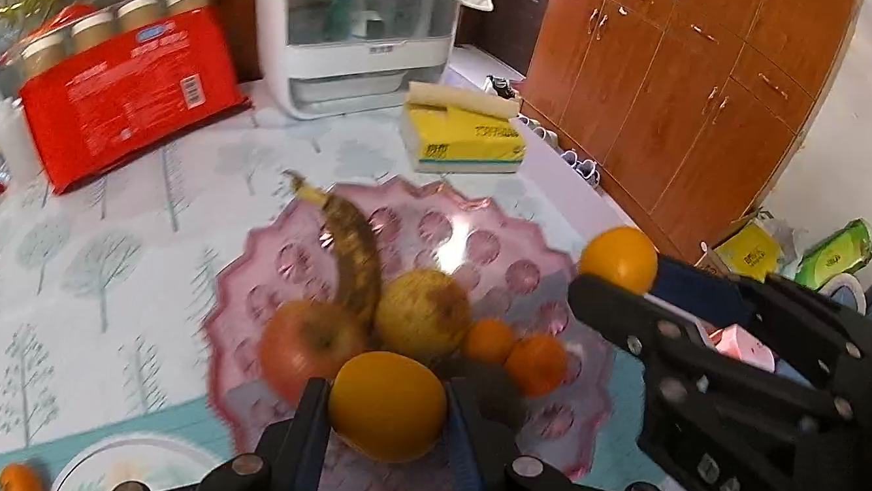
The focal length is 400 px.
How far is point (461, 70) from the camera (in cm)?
241.6
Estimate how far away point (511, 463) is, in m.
0.077
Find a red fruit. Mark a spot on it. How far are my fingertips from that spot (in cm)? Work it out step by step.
Where the fingertips would meet: pixel (379, 393), depth ~ 13.1 cm
Red fruit: pixel (308, 340), depth ~ 21.4 cm
Forward = object depth - fingertip depth = 21.4 - 13.1 = 8.3 cm
Right of the fingertips ~ -3.9 cm
Down from the fingertips ~ -0.7 cm
Straight-line distance = sqrt(forward**2 + right**2 + down**2) = sqrt(8.3**2 + (-3.9)**2 + (-0.7)**2) = 9.2 cm
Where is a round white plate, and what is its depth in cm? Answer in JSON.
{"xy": [155, 461], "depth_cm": 23.7}
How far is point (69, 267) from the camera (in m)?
0.324
